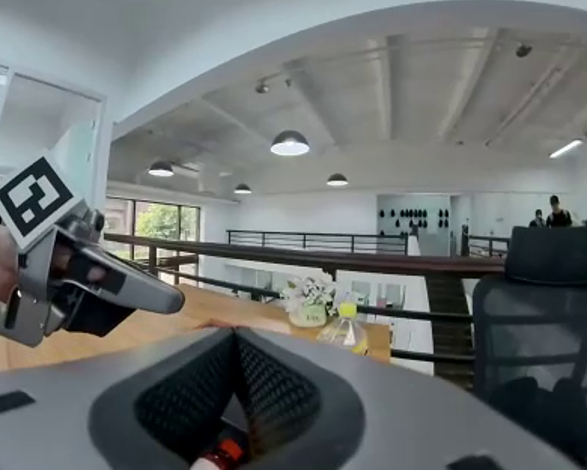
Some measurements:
In the real scene, the spot at 407,226 and the spot at 267,124 are separated by 4.60m, point to point.
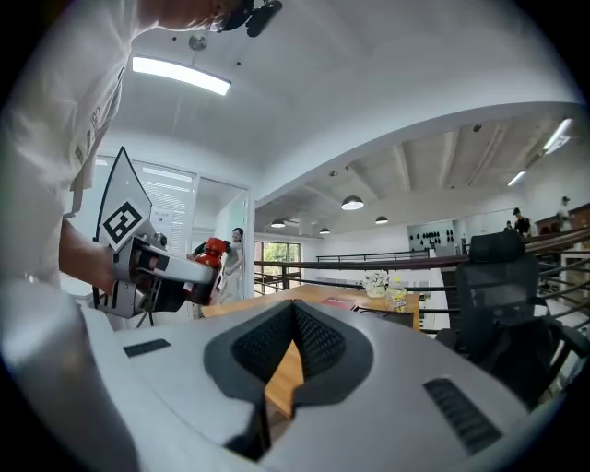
In the real scene, the spot at 243,261 and the spot at 419,231 are separated by 6.81m, point to point.
